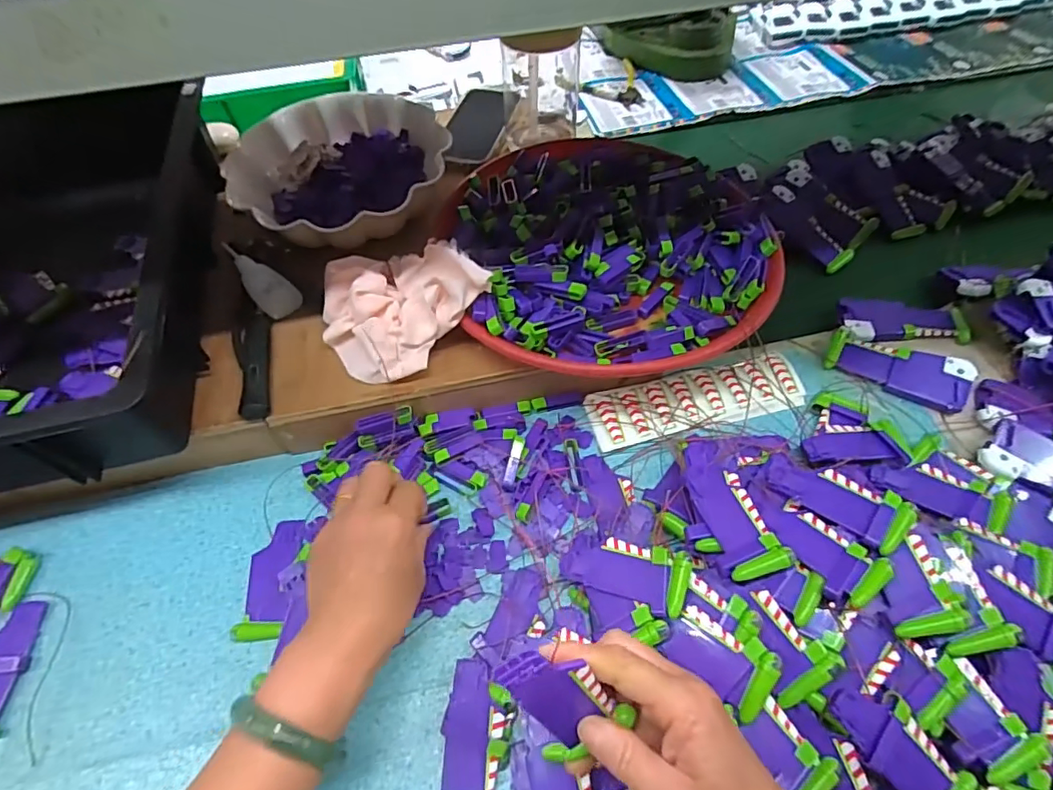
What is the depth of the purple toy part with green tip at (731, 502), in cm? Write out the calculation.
Edges: (686, 446), (768, 575)
Real span ≈ 11.5 cm
Span in pixels = sqrt((768 - 686)^2 + (575 - 446)^2) = 153 px
Focal length ≈ 540 px
Distance = focal length * real span / span in pixels = 540 * 11.5 / 153 = 40.6 cm
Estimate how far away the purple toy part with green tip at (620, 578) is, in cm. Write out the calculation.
Edges: (567, 554), (688, 590)
Real span ≈ 8.9 cm
Span in pixels = sqrt((688 - 567)^2 + (590 - 554)^2) = 126 px
Distance = focal length * real span / span in pixels = 540 * 8.9 / 126 = 38.1 cm
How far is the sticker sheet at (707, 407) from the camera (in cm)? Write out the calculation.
Edges: (589, 424), (797, 374)
Real span ≈ 19.5 cm
Span in pixels = sqrt((797 - 589)^2 + (424 - 374)^2) = 214 px
Distance = focal length * real span / span in pixels = 540 * 19.5 / 214 = 49.2 cm
